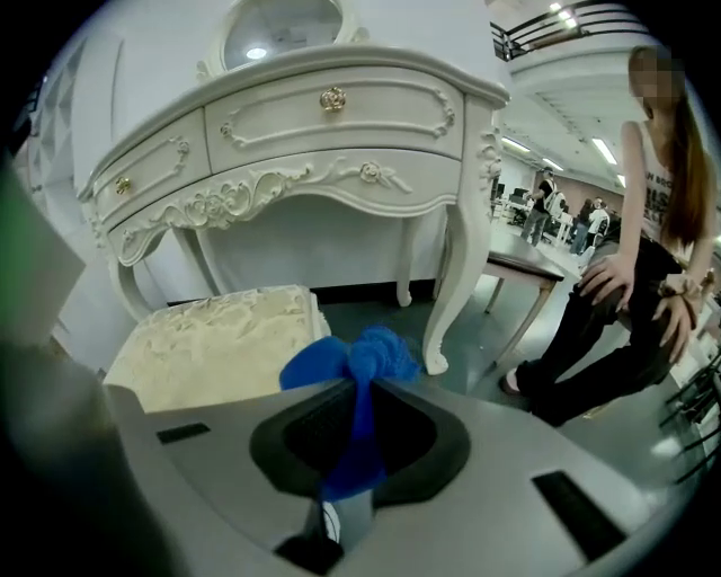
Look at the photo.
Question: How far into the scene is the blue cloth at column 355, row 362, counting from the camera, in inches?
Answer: 4.3 in.

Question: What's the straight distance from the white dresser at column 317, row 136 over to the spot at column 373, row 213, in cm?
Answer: 13.0 cm.

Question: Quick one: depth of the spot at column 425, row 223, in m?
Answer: 0.683 m.

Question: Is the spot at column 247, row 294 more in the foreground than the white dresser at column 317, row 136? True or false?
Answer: False.

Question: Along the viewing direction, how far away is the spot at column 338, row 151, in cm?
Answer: 18.4 cm.

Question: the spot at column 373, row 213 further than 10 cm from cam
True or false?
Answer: True.

